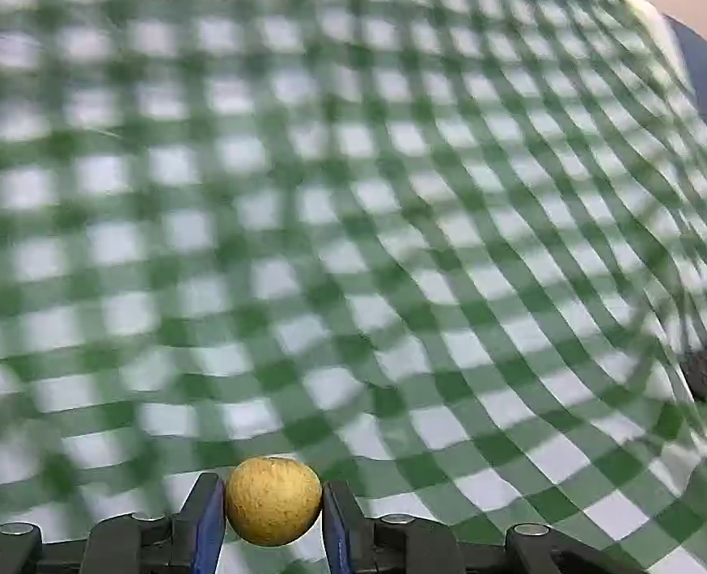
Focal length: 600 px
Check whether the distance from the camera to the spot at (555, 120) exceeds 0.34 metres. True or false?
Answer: true
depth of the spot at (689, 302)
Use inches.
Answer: Looks like 21.1 inches.
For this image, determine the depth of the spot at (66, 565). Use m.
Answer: Somewhere near 0.079 metres.
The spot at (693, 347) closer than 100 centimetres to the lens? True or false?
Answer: true
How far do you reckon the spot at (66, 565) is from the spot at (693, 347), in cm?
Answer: That's roughly 57.6 centimetres.
